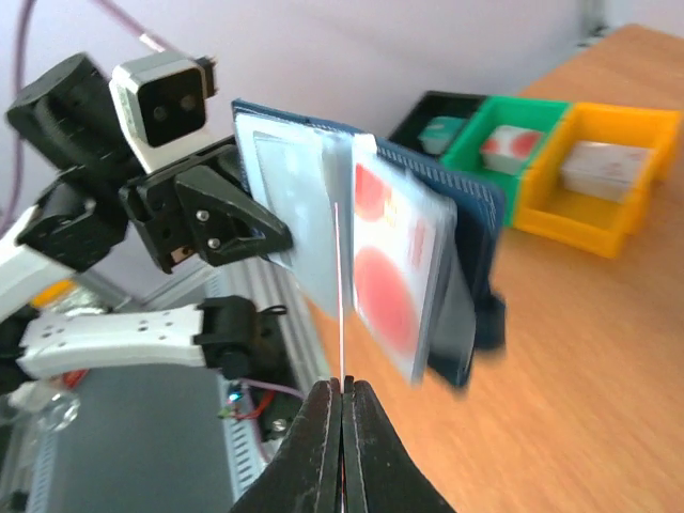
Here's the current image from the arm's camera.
1. For this image, determine the depth of the spot at [104, 104]. Tell me briefly.
Roughly 282 mm from the viewpoint.
2. What distance is there between the spot at [40, 89] and the spot at [517, 403]? Tell me briefly.
Estimated: 500 mm.
3. Need depth of the spot at [517, 403] from the camera. Answer in a sentence.
The depth is 444 mm.
